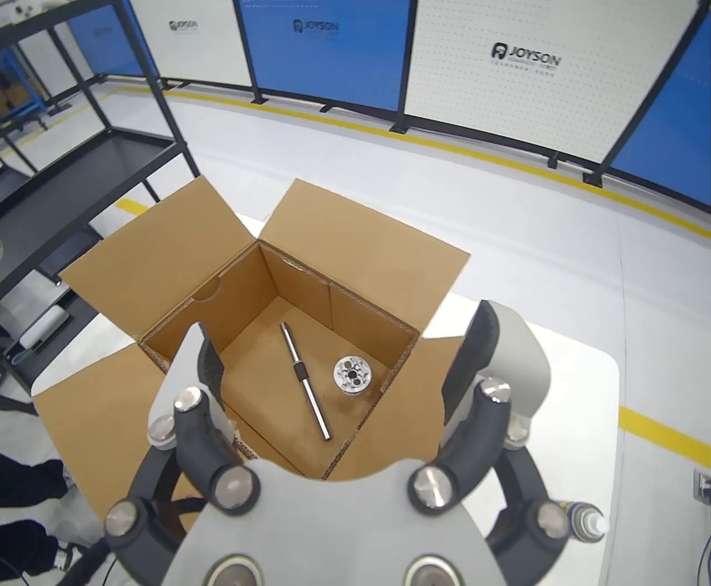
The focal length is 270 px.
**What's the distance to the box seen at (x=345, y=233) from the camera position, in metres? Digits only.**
0.394

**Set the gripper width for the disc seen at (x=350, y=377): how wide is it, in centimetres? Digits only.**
6.0

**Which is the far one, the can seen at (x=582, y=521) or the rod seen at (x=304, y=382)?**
rod

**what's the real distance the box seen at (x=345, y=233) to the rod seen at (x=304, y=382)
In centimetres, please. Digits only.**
25.5

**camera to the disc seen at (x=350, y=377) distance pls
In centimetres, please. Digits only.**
41.1

